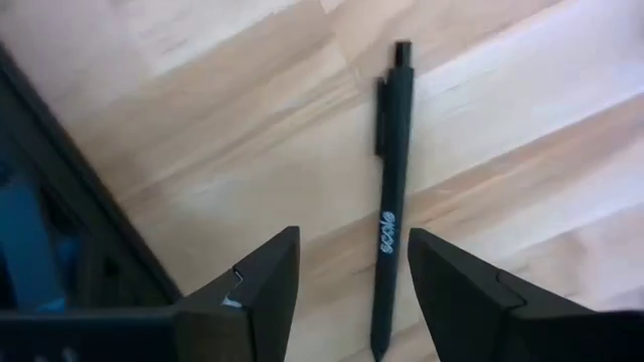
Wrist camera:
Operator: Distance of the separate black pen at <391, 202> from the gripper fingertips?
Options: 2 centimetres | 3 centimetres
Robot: 3 centimetres
